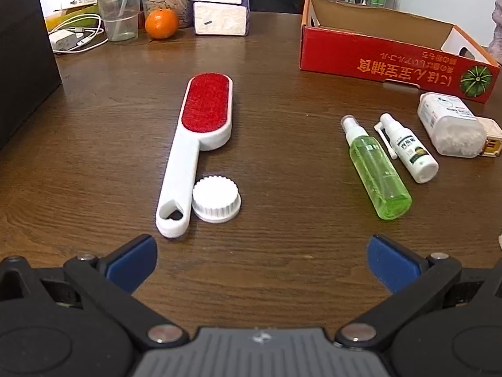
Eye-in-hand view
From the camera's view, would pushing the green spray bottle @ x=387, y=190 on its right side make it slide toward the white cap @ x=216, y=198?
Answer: yes
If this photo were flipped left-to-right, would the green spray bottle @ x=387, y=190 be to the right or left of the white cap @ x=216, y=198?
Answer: left
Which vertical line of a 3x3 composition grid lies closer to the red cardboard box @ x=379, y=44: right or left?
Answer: right
